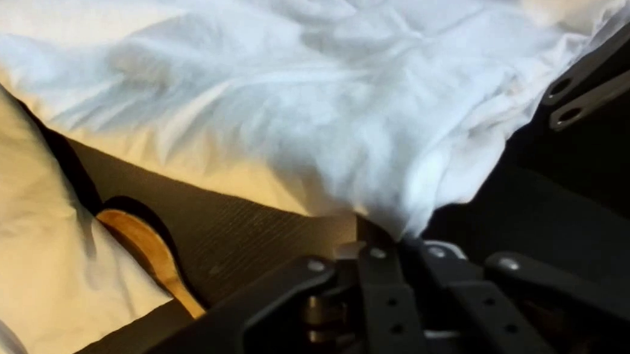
1. What depth does the camera see the point at [12, 177] at?
~313 mm.
2. Give the depth of the point at [273, 304] relative to the camera.
~103 mm.
3. Looking at this photo, what's the depth of the point at [392, 229]?
~136 mm.
4. what depth is the point at [4, 308] at
~369 mm.
5. What is the direct line distance between the point at [273, 304] and the point at [181, 315]?
~353 mm.
